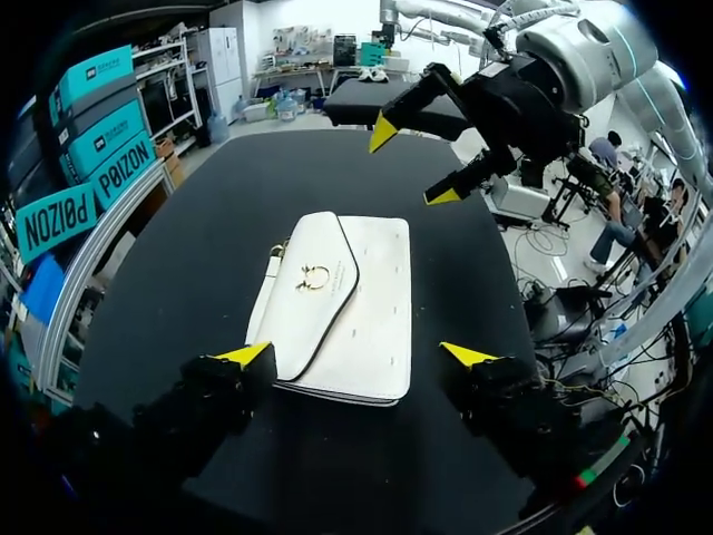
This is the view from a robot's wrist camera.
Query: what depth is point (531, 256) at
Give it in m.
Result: About 1.474 metres
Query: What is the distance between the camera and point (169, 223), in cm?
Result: About 36.6 centimetres
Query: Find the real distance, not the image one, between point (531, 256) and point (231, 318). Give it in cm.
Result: About 196.1 centimetres
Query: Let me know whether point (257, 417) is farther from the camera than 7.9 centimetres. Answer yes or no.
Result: Yes
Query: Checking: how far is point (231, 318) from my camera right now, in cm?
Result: About 25.2 centimetres
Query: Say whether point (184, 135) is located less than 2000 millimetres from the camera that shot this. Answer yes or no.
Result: No
